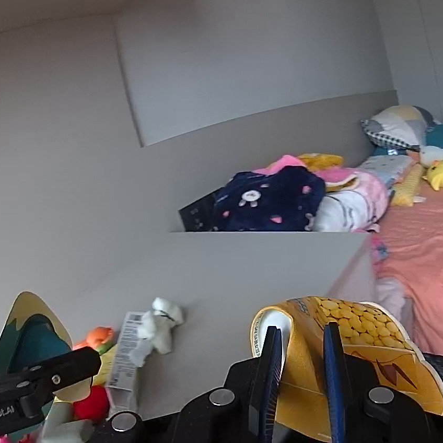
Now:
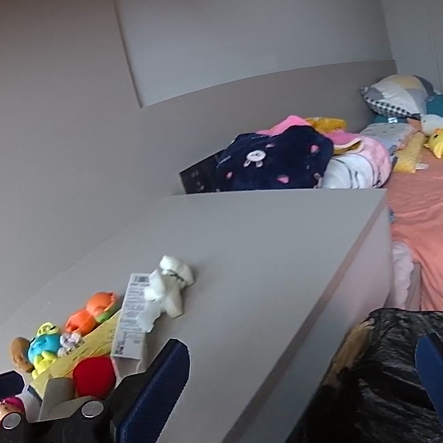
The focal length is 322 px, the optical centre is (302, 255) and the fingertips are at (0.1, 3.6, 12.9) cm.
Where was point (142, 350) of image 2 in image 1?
[134, 383]
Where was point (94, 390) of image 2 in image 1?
[91, 415]
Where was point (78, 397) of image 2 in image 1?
[77, 420]
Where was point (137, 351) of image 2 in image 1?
[129, 384]
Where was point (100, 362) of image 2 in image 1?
[96, 391]
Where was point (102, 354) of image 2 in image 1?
[99, 384]
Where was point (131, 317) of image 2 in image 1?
[125, 353]
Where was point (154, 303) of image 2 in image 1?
[145, 341]
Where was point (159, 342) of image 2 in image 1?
[149, 376]
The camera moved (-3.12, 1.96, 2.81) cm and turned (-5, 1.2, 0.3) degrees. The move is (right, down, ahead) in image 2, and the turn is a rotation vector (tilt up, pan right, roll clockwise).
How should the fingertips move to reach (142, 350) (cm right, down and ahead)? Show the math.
Match in image 1: (134, 383)
Lens distortion: too large to triangulate
Depth ≈ 23.4 cm
Right of the camera ≈ -13.2 cm
Down from the camera ≈ 7.9 cm
From the fingertips = (right, down, depth) − fingertips = (-13.2, 7.9, 23.4) − (0.1, 3.6, 12.9) = (-13.3, 4.3, 10.5) cm
Between the fingers? no
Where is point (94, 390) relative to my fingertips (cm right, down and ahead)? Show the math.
Match in image 1: (91, 415)
Lens distortion: too large to triangulate
Depth ≈ 20.6 cm
Right of the camera ≈ -17.1 cm
Down from the camera ≈ 11.1 cm
From the fingertips = (right, down, depth) − fingertips = (-17.1, 11.1, 20.6) − (0.1, 3.6, 12.9) = (-17.2, 7.5, 7.7) cm
Between the fingers? no
